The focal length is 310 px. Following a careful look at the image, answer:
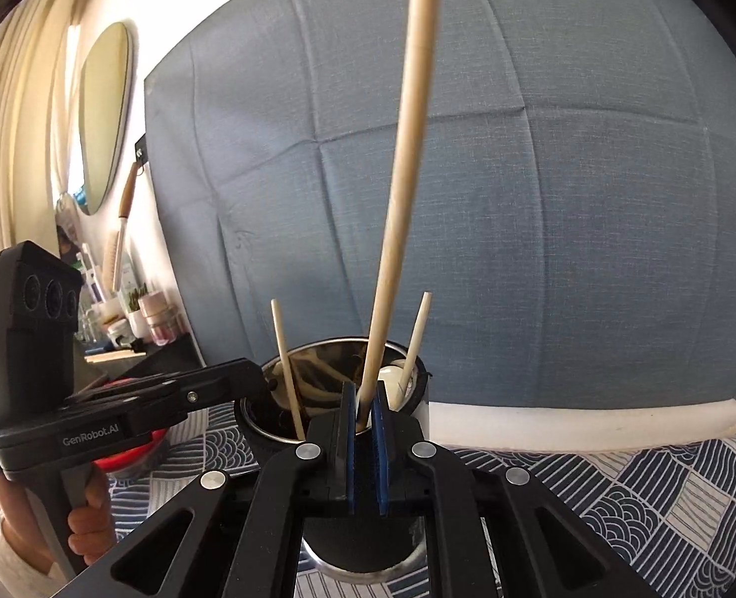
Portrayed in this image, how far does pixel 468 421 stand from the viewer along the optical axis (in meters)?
0.320

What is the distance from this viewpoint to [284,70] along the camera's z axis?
0.271m

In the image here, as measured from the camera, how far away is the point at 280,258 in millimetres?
363

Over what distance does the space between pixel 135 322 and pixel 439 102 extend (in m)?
0.648

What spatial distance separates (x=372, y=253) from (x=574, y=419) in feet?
0.957

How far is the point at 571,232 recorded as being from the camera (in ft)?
0.725

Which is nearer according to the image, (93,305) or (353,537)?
(353,537)

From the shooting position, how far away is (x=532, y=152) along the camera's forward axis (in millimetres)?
212

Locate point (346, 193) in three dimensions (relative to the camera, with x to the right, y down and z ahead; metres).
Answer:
(-0.021, -0.107, 0.297)

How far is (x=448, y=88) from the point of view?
0.220m

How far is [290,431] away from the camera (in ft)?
0.582

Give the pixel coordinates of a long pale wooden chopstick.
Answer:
[401,183]

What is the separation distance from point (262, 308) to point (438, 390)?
0.844 feet

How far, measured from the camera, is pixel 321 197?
30.9 cm

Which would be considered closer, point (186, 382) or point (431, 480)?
point (431, 480)

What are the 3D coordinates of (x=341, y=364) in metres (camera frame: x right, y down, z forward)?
(-0.018, 0.045, 0.206)

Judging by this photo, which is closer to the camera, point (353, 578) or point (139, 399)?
point (139, 399)

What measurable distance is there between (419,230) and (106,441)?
0.279 metres
